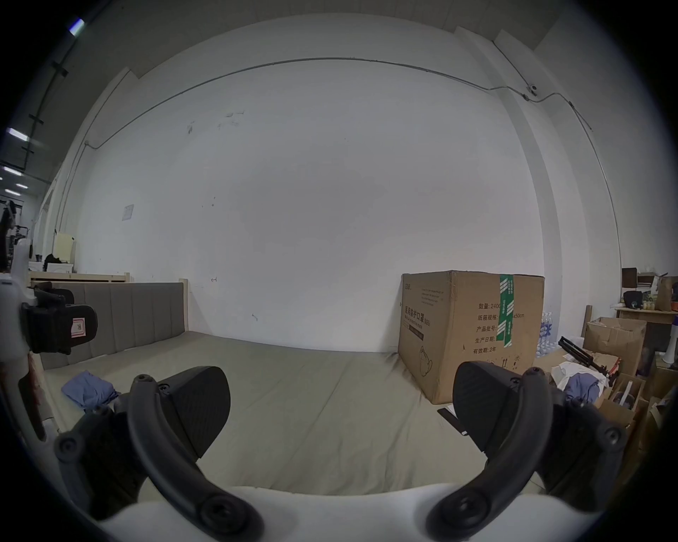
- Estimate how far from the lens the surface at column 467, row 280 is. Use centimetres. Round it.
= 60
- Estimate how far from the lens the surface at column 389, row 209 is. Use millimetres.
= 1239
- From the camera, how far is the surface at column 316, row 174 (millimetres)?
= 1256
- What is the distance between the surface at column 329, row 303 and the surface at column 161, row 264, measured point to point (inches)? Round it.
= 56
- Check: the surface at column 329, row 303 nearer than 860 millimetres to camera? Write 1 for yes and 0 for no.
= 0
